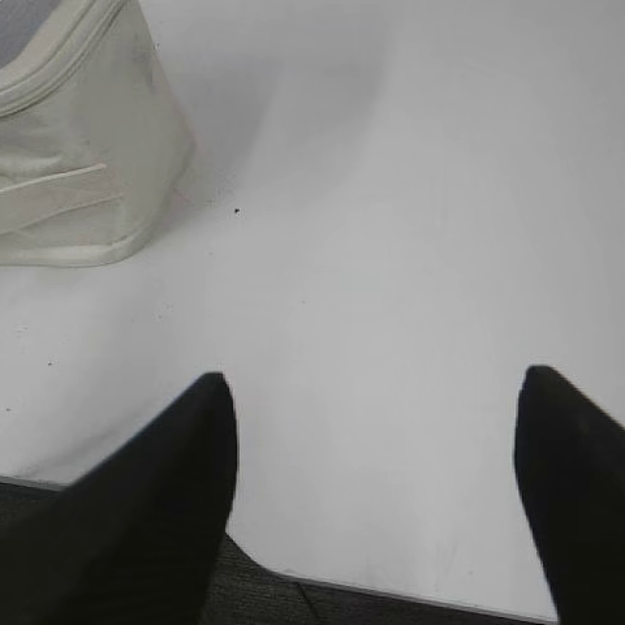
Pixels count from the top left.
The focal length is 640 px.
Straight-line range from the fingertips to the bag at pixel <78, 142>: 30.0 cm.
